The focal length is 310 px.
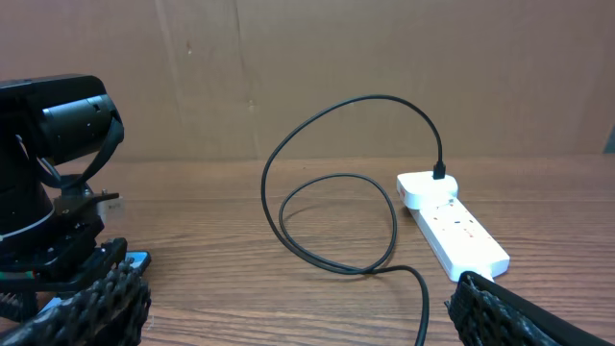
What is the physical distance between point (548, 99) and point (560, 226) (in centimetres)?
26.4

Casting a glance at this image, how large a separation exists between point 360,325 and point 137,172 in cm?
53.9

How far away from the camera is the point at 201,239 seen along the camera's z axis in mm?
417

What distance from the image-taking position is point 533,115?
21.86 inches

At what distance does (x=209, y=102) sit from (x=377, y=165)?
13.63 inches

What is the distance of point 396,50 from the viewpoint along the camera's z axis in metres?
0.533

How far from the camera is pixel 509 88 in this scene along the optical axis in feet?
1.772

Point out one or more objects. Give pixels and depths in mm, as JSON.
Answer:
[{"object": "cardboard wall", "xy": [307, 78], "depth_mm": 571}, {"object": "white socket", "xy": [452, 226], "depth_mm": 367}]

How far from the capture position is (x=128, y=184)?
583 mm

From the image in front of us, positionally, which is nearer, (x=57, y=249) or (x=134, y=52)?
(x=57, y=249)

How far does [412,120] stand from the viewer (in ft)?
1.917

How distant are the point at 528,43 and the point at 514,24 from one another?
41 millimetres

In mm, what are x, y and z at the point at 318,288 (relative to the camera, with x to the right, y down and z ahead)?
(15, 124, 329)

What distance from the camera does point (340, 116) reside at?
595 millimetres

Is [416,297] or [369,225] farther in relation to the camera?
[369,225]

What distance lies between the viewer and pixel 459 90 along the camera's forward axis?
0.551m

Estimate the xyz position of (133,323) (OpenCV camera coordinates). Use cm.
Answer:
(-4.7, 4.2, 8.5)
